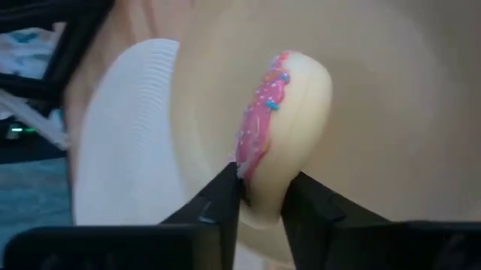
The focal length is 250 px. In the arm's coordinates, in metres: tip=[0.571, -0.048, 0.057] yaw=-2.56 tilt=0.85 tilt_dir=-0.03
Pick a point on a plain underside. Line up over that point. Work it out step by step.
Plain underside: at (289, 176)
Going straight down, the gripper lands at: (313, 169)
Offset right in the image ~ 0.022 m (measured in the arm's xy plane; from this camera angle, the point appears left of the landing spot)
Offset up in the image ~ 0.001 m
Image right, in the arm's axes = (cos(yaw), sin(yaw)) = (cos(-2.56), sin(-2.56)) = (-0.836, -0.549)
Image up, in the arm's axes = (-sin(yaw), cos(yaw)) = (0.549, -0.836)
Move = offset right * image right + offset up * image up = 0.022 * (-0.836, -0.549) + 0.001 * (0.549, -0.836) = (-0.018, -0.013) m
Target = tip + move = (0.571, -0.048) + (-0.018, -0.013) = (0.553, -0.061) m
Length of the move = sqrt((-0.018)**2 + (-0.013)**2) = 0.022 m
Lined up before the move (within 0.02 m)? 0.022 >= 0.02, so no
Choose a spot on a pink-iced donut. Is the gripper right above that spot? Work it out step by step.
Pink-iced donut: at (282, 135)
Going straight down, the gripper lands at: (313, 169)
Offset right in the image ~ 0.023 m (measured in the arm's xy plane; from this camera angle, the point appears left of the landing spot)
Offset up in the image ~ 0.016 m
Image right, in the arm's axes = (cos(yaw), sin(yaw)) = (cos(-2.56), sin(-2.56)) = (-0.836, -0.549)
Image up, in the arm's axes = (-sin(yaw), cos(yaw)) = (0.549, -0.836)
Move = offset right * image right + offset up * image up = 0.023 * (-0.836, -0.549) + 0.016 * (0.549, -0.836) = (-0.010, -0.026) m
Target = tip + move = (0.571, -0.048) + (-0.010, -0.026) = (0.561, -0.074) m
Length of the move = sqrt((-0.010)**2 + (-0.026)**2) = 0.028 m
Lined up (within 0.02 m)? 0.028 >= 0.02, so no
